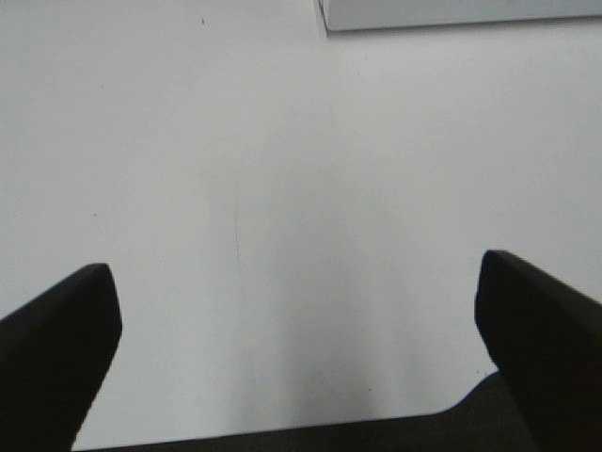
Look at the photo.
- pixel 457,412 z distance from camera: 34 cm
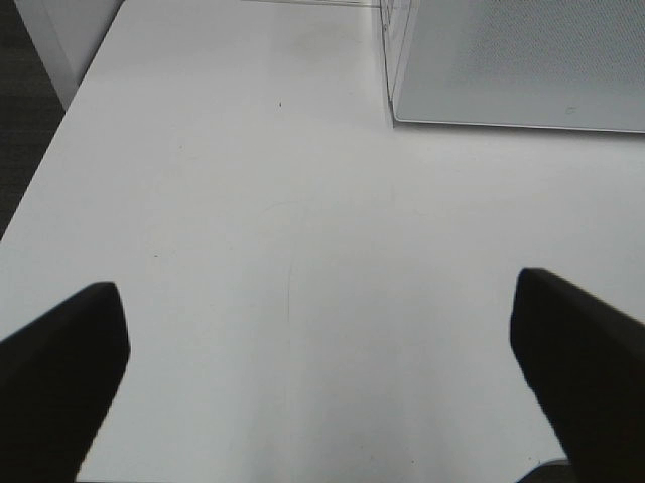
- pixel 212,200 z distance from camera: 48 cm
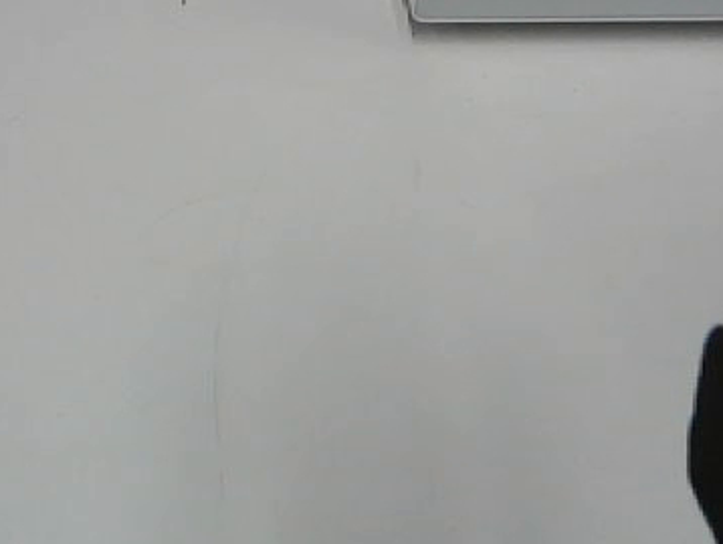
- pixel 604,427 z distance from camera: 42 cm
